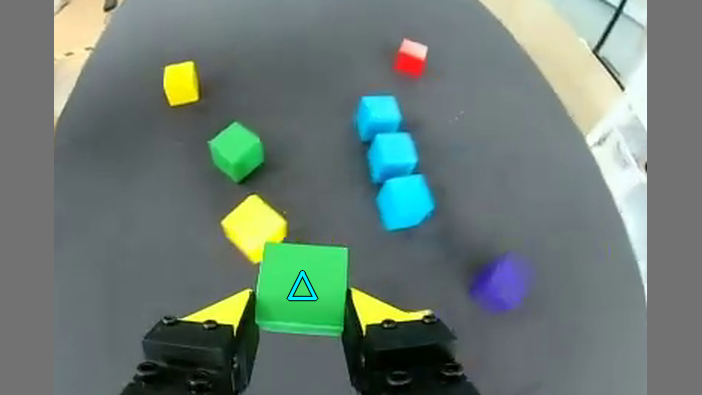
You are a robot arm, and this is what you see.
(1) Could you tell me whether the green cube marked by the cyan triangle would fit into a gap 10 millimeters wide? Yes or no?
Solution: no
